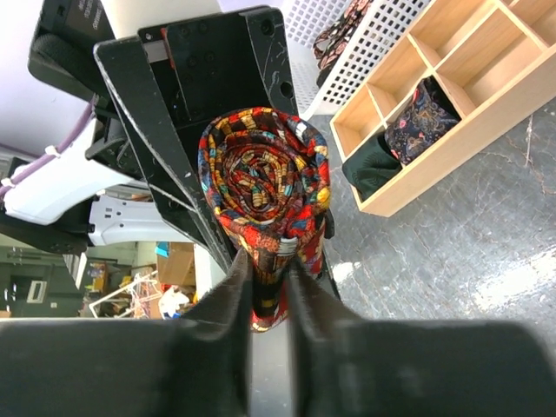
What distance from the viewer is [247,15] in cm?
17.1

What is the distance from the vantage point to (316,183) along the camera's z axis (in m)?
0.134

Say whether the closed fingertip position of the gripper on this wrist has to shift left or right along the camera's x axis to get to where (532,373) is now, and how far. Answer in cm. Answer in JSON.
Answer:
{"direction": "right", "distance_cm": 2.5}

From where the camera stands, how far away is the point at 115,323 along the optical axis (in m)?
0.044

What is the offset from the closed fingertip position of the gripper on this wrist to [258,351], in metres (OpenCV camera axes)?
(-0.034, 0.265, 0.532)

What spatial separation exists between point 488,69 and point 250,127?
329 millimetres

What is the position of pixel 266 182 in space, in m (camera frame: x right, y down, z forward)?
(-0.004, -0.011, 0.145)

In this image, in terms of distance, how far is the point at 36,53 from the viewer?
0.709ft

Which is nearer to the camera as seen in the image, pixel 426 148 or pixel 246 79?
pixel 246 79

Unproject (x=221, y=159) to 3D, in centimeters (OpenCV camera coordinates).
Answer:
(-2.4, -2.1, 14.5)

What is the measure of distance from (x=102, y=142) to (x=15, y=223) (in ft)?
0.662

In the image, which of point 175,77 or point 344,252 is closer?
point 175,77

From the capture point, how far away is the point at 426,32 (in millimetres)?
399

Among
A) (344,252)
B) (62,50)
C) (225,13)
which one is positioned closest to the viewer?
(225,13)

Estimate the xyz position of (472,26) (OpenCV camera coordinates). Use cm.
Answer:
(22.3, -20.8, 38.2)

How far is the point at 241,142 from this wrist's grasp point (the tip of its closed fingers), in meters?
0.053

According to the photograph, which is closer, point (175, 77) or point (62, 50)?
point (175, 77)

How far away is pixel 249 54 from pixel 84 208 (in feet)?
1.278

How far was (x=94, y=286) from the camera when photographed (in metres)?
4.739

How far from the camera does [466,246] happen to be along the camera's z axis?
1.153 ft

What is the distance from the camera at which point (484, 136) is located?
336 mm

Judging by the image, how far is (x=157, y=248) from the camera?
10.091ft

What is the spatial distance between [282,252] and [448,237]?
0.313 metres

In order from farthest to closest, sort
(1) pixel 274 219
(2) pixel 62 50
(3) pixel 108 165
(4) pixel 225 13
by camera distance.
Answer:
(3) pixel 108 165 → (2) pixel 62 50 → (4) pixel 225 13 → (1) pixel 274 219

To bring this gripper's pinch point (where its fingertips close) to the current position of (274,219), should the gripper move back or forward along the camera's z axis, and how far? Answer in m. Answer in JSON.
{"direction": "back", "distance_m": 0.018}

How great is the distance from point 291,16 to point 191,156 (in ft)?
1.743

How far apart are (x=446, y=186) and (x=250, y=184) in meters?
0.315
